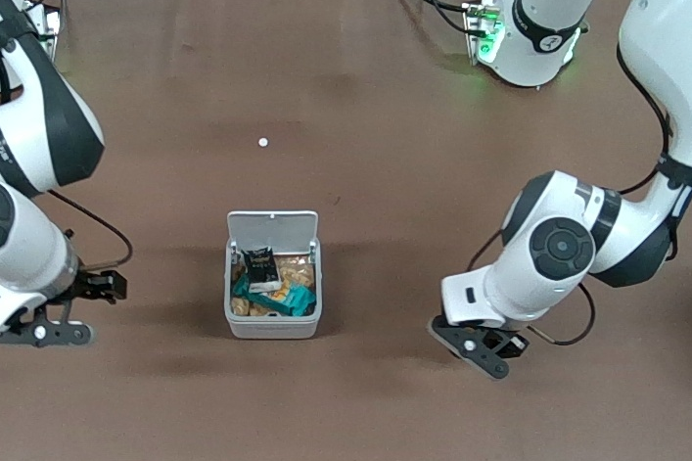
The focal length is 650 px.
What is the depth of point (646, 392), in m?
1.065
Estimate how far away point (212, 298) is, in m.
1.137
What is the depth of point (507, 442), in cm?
103.6
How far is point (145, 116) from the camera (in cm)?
128.3
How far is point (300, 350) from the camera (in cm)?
110.1
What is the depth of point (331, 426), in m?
1.056
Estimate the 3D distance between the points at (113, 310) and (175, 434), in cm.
24.6
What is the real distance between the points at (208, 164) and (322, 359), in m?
0.433
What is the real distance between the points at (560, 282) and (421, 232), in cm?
49.8
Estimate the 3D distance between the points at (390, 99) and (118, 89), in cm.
54.4
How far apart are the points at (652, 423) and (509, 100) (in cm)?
64.5
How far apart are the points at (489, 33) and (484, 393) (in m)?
0.715
